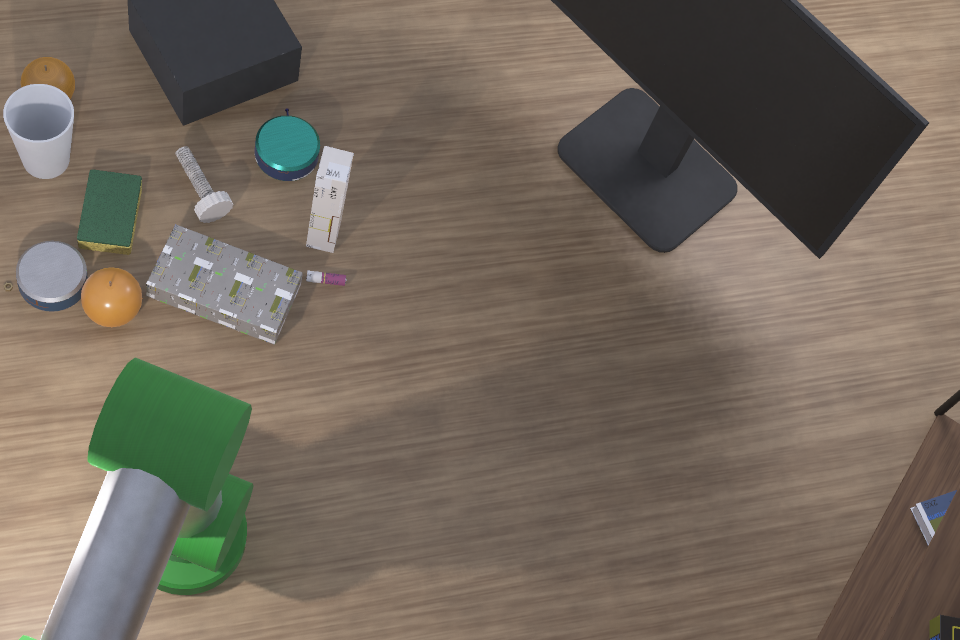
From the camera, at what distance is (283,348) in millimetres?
2019

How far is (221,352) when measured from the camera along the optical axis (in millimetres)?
2003

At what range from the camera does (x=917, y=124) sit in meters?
1.752

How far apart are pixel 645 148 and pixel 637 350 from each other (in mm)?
293

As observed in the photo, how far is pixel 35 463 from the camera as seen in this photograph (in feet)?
6.251

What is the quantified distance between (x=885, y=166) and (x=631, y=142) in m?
0.468

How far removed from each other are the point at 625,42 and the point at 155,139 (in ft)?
2.063

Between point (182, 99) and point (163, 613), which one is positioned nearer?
point (163, 613)

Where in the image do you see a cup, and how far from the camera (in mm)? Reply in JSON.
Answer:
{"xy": [39, 123], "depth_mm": 2049}

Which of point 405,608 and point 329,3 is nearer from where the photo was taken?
point 405,608

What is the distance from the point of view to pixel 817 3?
238.9 centimetres

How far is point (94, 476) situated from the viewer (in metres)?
1.911

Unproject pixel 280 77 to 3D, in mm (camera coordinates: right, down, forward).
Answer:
(-268, -326, 2149)

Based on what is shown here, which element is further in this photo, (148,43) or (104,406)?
(148,43)

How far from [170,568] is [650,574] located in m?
0.583

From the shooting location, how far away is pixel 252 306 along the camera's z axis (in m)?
1.994

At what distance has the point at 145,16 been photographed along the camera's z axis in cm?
208.7

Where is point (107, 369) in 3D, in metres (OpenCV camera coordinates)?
(-0.458, 0.061, 1.969)

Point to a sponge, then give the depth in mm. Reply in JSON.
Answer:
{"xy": [109, 212], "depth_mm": 2024}
